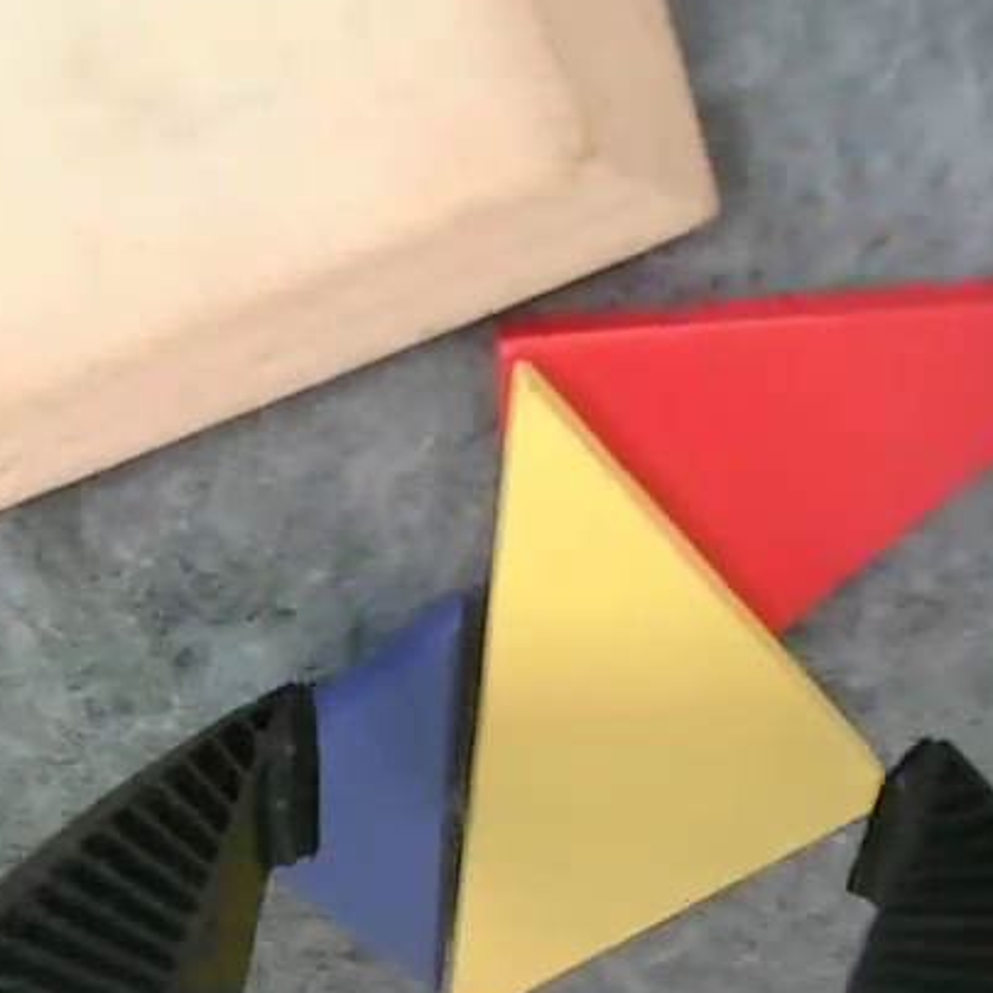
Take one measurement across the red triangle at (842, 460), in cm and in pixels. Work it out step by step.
Physical size: about 3.4 cm
Opposite edges: (826, 294), (854, 569)
Apparent size = sqrt((854 - 826)^2 + (569 - 294)^2) = 276 px
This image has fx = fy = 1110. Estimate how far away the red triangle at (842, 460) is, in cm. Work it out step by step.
Depth = focal length * physical size / apparent size = 1110 * 3.4 / 276 = 13.7 cm
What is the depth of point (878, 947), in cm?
9.0
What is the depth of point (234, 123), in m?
0.119
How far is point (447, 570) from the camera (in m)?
0.142
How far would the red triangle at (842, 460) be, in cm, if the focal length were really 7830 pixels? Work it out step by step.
Depth = focal length * physical size / apparent size = 7830 * 3.4 / 276 = 96.5 cm
